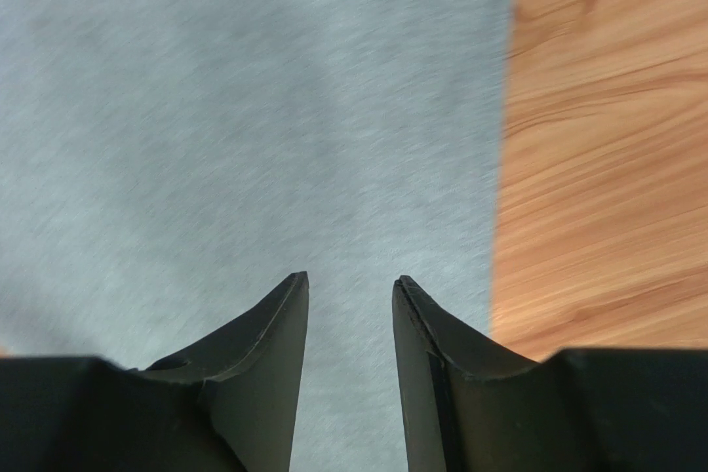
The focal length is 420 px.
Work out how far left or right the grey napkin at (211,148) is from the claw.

0.075 metres left

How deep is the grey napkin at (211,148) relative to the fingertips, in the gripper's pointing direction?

0.100 metres

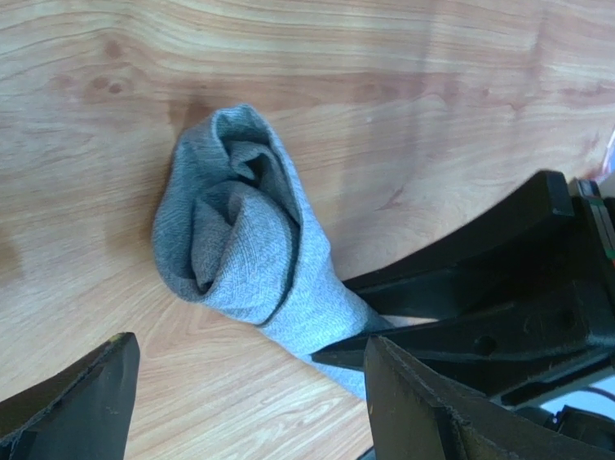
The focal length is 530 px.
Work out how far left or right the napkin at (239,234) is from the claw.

0.005 metres left

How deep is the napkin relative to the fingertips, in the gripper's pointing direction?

0.050 metres

